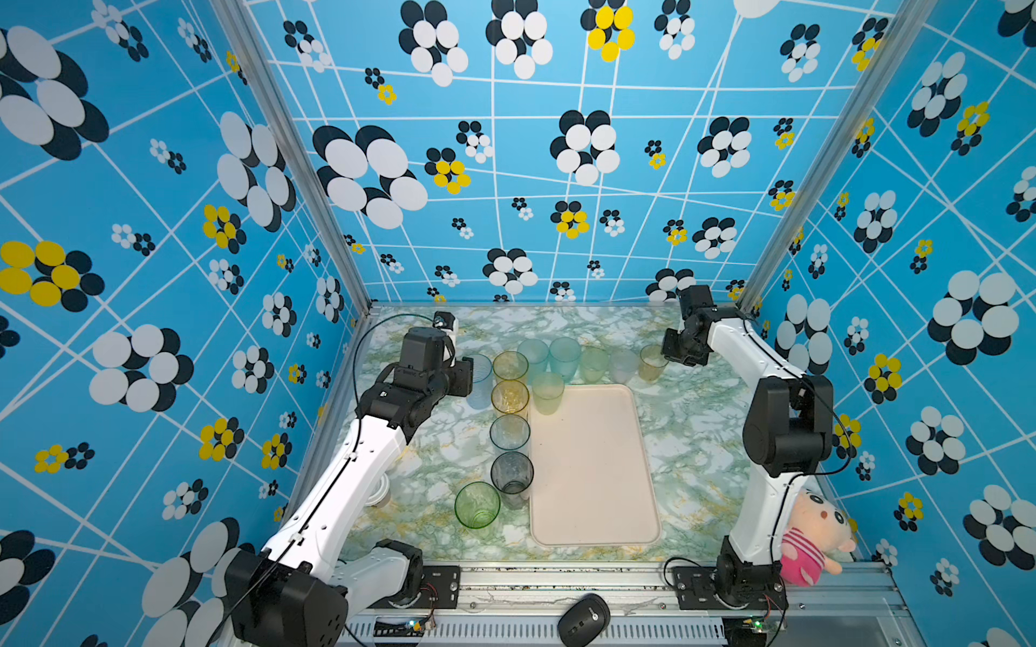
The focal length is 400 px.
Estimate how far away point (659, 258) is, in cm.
114.1
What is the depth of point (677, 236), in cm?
108.3
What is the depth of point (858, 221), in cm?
84.0
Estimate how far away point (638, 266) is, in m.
1.17
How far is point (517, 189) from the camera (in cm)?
98.3
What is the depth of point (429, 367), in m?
0.59
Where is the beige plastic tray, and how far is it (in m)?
(576, 481), 0.879 m
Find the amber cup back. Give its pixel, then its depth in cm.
(517, 366), 97.4 cm
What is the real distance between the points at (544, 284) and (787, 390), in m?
0.79
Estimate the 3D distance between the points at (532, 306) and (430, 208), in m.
0.41
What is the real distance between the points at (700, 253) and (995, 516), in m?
0.77
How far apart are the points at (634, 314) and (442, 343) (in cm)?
76.5
